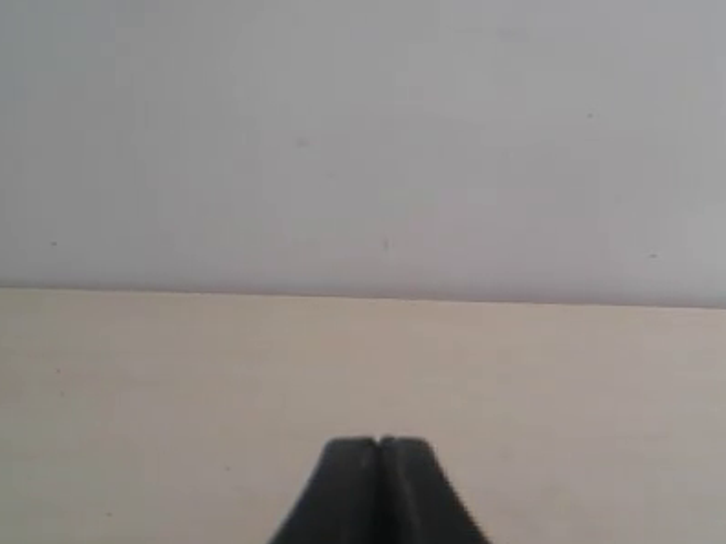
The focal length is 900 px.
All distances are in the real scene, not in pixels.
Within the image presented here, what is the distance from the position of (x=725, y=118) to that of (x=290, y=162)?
0.357 m

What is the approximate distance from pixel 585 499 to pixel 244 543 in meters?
0.196

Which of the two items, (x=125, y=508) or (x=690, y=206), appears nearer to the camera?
(x=125, y=508)

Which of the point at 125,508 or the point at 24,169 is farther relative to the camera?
the point at 24,169

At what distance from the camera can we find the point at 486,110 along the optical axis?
0.696 meters

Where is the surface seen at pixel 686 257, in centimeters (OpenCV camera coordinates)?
(28.4, -1.3, 79.2)

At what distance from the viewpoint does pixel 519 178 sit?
28.65 inches

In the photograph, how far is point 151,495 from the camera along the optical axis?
47.6 cm

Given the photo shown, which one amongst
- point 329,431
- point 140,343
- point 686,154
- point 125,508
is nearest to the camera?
point 125,508

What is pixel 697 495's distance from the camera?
0.532 metres

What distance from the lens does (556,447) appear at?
1.845ft

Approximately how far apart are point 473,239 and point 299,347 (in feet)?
0.610

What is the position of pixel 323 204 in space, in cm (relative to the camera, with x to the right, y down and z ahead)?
(-3.1, -5.3, 70.6)

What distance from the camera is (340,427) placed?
1.821 ft

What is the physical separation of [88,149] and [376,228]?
22.6cm

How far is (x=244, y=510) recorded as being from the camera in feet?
1.552

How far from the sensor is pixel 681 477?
54.7cm

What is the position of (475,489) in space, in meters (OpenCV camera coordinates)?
(0.064, 0.124, 0.512)

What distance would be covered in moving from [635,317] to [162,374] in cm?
40.7

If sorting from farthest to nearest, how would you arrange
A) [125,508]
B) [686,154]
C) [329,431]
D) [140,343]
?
[686,154]
[140,343]
[329,431]
[125,508]

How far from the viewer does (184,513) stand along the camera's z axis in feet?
1.524

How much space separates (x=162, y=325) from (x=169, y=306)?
0.032 metres

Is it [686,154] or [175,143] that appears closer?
[175,143]
